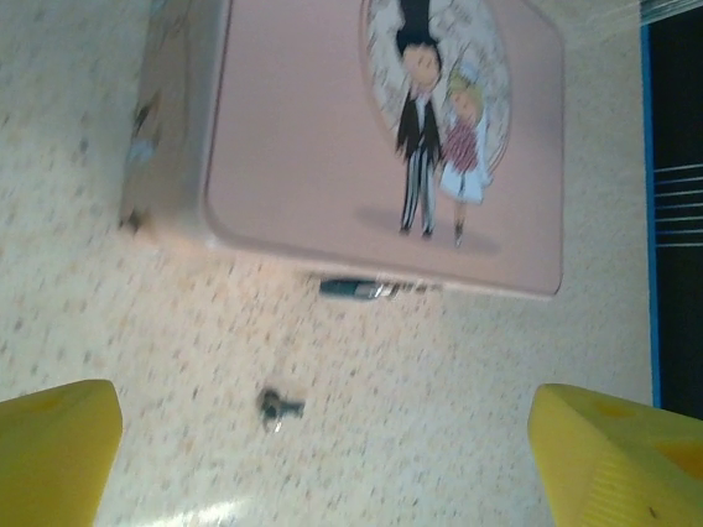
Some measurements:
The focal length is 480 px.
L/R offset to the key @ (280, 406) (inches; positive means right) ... -1
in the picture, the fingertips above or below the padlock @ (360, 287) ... below
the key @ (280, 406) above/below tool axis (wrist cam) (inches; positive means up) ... -5
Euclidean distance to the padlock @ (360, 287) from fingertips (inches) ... 6
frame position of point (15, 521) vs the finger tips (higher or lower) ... lower
